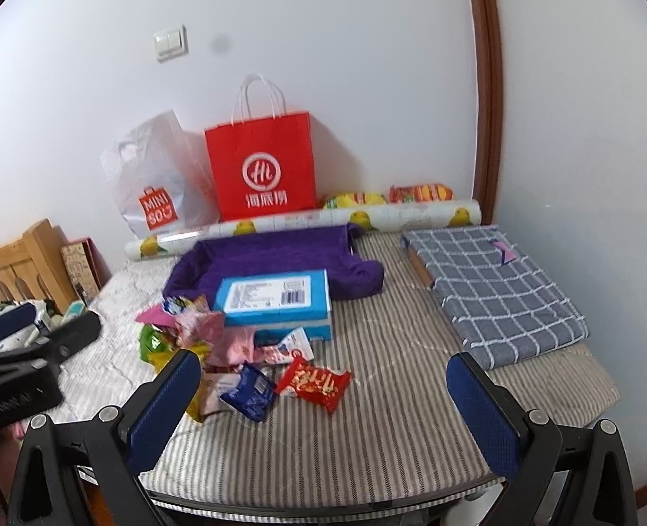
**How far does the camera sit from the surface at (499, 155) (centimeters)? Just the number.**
64.2

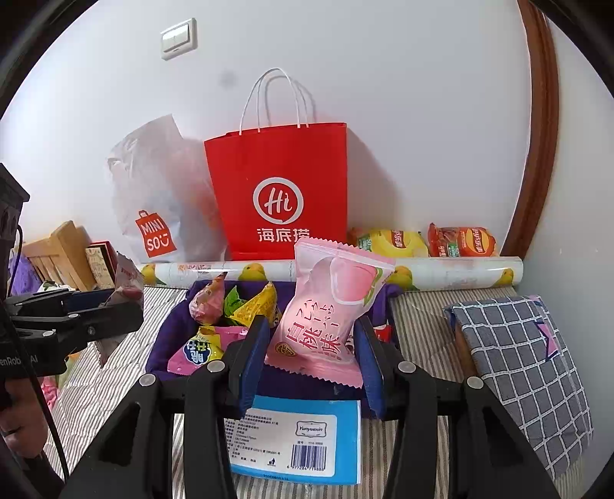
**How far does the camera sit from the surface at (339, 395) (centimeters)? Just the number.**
24.8

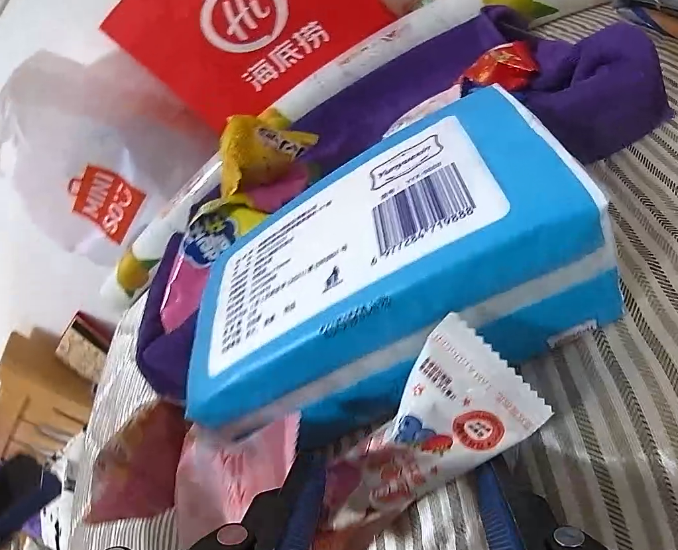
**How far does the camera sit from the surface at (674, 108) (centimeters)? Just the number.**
14.9

